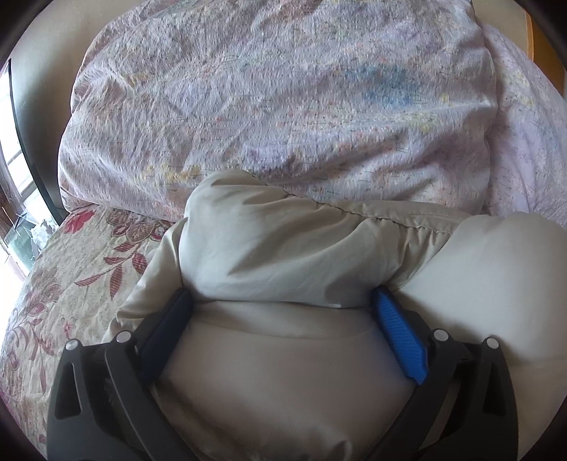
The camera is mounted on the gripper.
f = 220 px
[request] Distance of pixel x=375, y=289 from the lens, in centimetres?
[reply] 10.8
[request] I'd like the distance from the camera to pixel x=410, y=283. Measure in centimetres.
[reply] 10.6
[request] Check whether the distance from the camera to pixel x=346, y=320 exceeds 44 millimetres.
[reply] yes
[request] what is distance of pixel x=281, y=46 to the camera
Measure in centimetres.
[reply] 13.4
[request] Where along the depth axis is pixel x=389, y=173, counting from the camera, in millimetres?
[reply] 143
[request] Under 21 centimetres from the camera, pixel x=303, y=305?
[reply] yes
